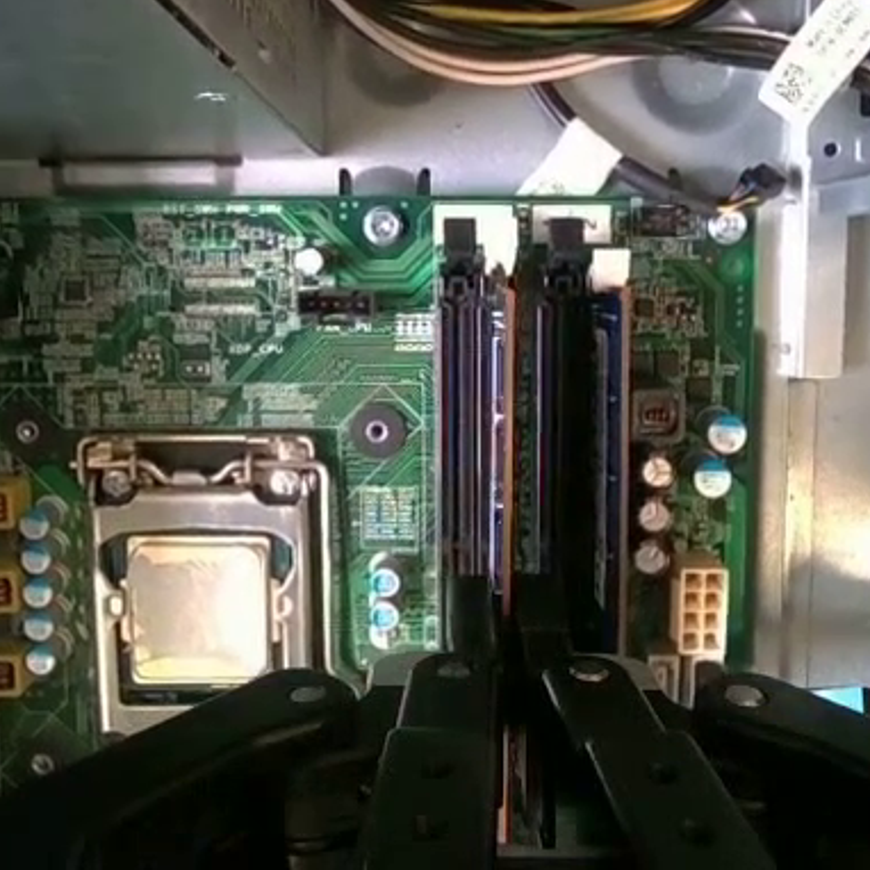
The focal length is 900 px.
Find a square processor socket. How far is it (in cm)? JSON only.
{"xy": [199, 591], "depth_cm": 18.9}
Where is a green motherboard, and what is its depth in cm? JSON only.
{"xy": [62, 465], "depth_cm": 19.3}
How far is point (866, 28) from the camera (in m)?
0.159
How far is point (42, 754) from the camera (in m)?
0.198
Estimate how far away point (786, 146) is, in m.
0.197
